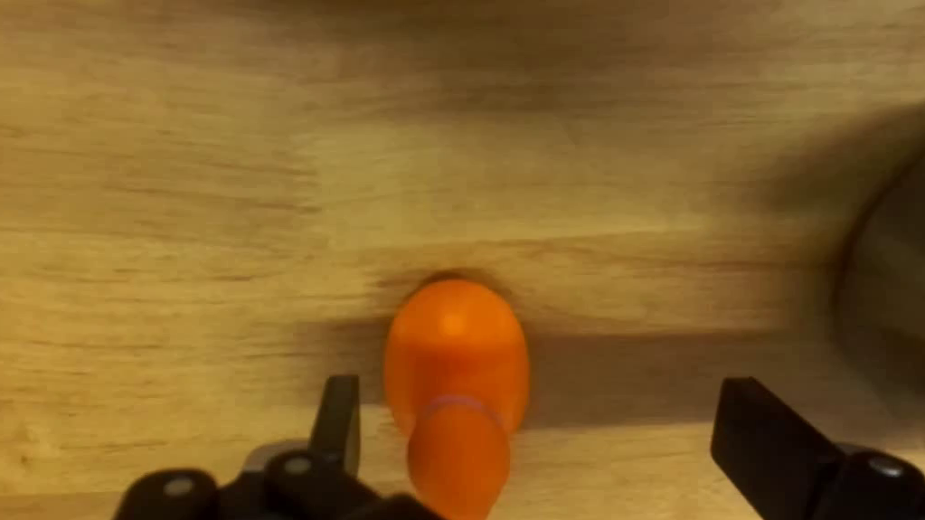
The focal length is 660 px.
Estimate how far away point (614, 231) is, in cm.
16.3
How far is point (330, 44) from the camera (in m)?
0.145
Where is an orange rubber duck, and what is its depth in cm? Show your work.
Location: (457, 361)
Endpoints: (389, 407), (525, 407)
Size in the image = 525 - 389 = 136 px
Real size ~ 3.4 cm
Distance = focal length * real size / size in the image = 660 * 3.4 / 136 = 16.5 cm
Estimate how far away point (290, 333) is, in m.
0.180
